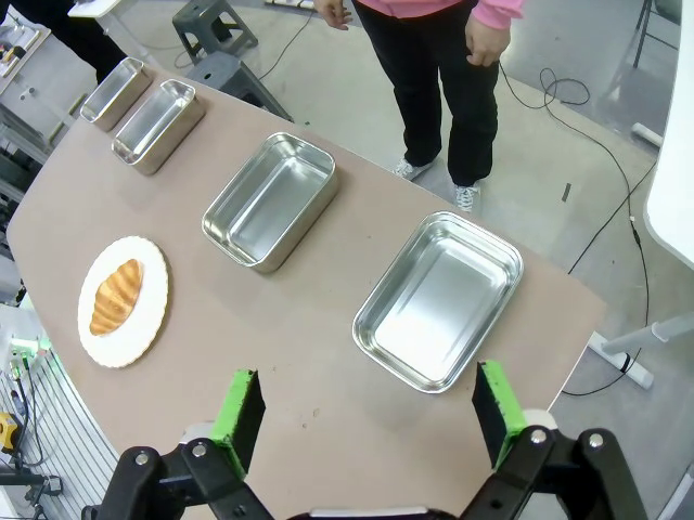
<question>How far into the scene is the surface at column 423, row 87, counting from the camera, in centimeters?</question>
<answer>110.5</answer>
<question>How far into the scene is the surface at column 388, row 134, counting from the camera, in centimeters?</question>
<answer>164.7</answer>
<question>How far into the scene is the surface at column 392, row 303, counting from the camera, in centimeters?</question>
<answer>46.6</answer>
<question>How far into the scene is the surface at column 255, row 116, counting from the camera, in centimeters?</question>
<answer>63.1</answer>
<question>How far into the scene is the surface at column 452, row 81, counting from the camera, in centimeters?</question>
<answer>88.9</answer>
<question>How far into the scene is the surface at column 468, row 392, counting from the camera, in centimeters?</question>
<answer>41.9</answer>
